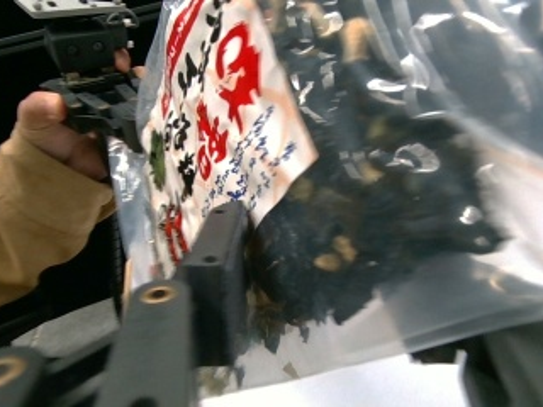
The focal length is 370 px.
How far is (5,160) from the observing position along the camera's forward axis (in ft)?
1.015

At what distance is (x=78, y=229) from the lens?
34.7 cm

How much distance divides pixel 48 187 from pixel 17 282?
107 millimetres

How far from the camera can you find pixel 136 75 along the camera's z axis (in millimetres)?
311

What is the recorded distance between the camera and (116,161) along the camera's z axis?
0.814 ft

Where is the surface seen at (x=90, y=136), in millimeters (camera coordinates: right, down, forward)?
(-152, -57, 313)

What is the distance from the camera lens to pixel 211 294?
76mm

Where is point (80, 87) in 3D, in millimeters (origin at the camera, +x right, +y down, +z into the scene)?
(-148, -90, 287)

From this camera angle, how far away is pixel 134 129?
0.232 metres

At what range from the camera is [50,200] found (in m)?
0.326

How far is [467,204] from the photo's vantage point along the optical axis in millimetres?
66

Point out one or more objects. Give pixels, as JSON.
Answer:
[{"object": "bulging bag", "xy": [396, 170]}]

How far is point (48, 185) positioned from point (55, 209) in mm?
23

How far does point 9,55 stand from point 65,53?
2.597 feet

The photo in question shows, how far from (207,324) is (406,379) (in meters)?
0.222
